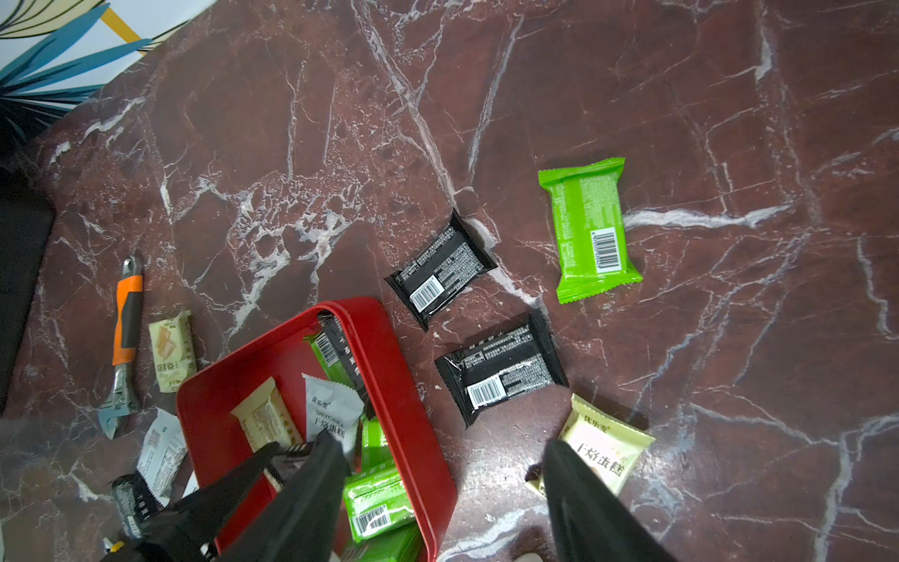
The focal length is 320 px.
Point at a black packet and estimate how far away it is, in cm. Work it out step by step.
Pixel: (445, 268)
Edge pixels: (404, 303), (473, 240)
Size in pixels = sqrt((473 - 404)^2 + (303 - 240)^2) = 93 px
Actual size ≈ 7.1 cm
Distance = focal length * actual size / size in pixels = 320 * 7.1 / 93 = 24.4 cm
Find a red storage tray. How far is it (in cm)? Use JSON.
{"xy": [276, 356], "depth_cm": 30.8}
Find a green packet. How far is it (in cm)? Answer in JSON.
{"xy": [597, 268], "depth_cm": 21.1}
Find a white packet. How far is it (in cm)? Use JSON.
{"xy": [335, 406], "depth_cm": 25.0}
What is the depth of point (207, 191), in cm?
33.9
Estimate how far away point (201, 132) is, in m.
0.34
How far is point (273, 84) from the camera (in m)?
0.31
